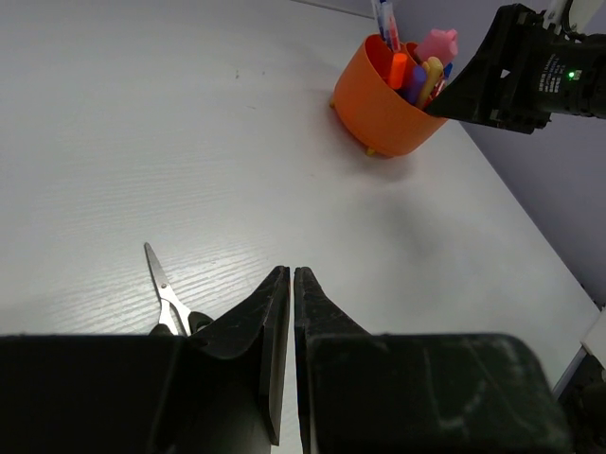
Q: Estimate the camera's range to the spot at x=250, y=282. [millimeters]
A: 315 mm
Q: Estimate the camera's range to the spot at x=212, y=188. [millimeters]
A: 346 mm
Q: Estimate the camera's range to the spot at x=376, y=323. [millimeters]
A: 360 mm
Q: Estimate the camera's range to the spot at x=398, y=205. [millimeters]
A: 477 mm
Q: Estimate the camera's range to the spot at x=113, y=231. [millimeters]
A: 280 mm
